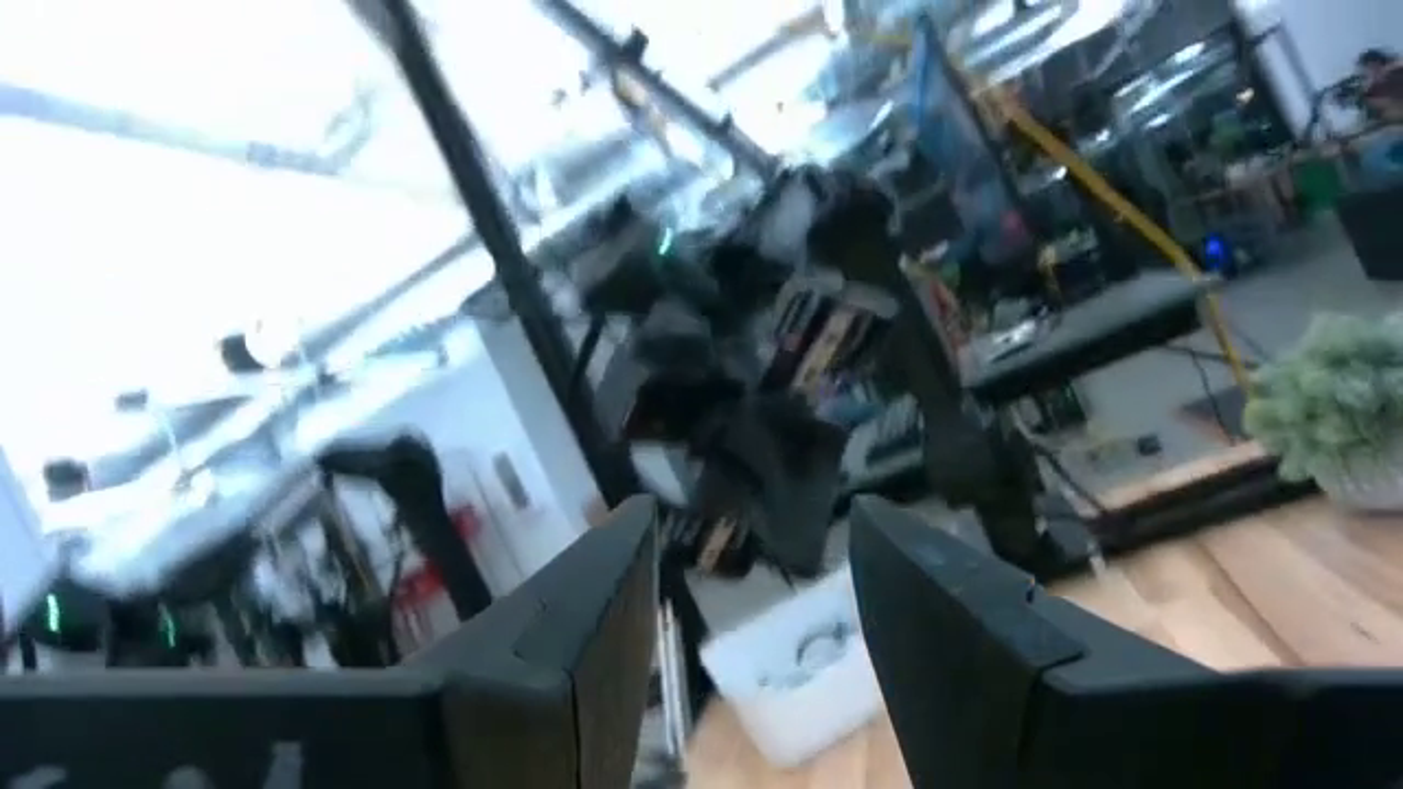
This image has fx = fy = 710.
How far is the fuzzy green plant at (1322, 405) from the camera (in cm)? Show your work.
Real size ≈ 11.8 cm
Edges: (1322, 316), (1322, 474)
Size in the image = 474 - 316 = 158 px
Distance from the camera = focal length × real size / size in the image = 710 × 11.8 / 158 = 53.0 cm
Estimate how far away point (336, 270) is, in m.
4.296
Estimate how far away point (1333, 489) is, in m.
0.530
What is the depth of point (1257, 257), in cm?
437.0
